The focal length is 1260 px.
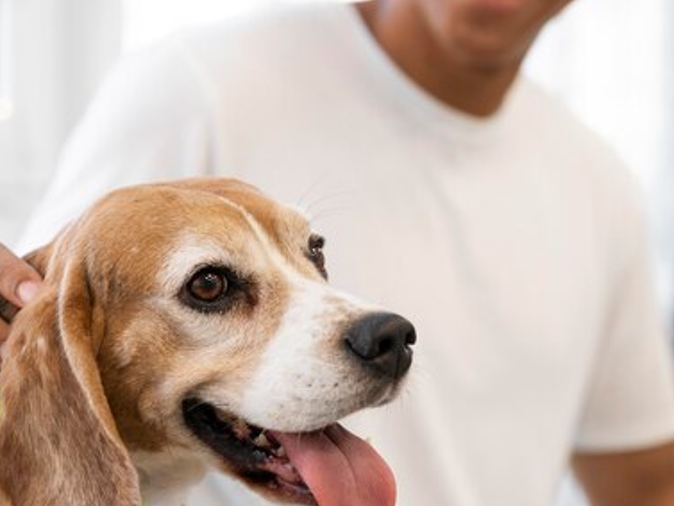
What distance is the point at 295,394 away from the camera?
2.58 feet

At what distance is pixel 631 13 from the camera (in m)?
3.88

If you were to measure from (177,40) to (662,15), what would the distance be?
3.19m

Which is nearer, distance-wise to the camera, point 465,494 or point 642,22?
point 465,494

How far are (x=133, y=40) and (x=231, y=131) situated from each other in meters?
0.46

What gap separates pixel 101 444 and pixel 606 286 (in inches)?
37.7

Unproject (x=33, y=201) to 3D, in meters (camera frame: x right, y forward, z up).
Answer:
(-0.32, 1.33, 0.05)

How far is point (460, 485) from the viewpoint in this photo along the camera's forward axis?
3.95ft

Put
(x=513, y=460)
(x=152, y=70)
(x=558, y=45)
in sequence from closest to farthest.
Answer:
1. (x=152, y=70)
2. (x=513, y=460)
3. (x=558, y=45)

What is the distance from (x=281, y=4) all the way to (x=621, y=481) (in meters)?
0.96

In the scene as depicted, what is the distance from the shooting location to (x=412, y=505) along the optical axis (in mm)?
1175

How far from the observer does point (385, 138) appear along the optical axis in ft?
3.67

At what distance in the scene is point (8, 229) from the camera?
1.27m

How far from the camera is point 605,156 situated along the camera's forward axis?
1656mm

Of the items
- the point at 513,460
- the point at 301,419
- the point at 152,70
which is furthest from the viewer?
the point at 513,460

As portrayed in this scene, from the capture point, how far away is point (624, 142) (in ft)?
12.7

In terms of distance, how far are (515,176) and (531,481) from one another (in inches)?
13.3

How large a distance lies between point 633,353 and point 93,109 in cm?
99

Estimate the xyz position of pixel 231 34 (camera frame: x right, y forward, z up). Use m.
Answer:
(-0.09, 1.13, 0.19)

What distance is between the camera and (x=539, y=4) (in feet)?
4.35

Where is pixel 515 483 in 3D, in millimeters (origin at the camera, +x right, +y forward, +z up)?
(190, 1334, -245)

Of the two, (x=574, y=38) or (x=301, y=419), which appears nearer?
(x=301, y=419)
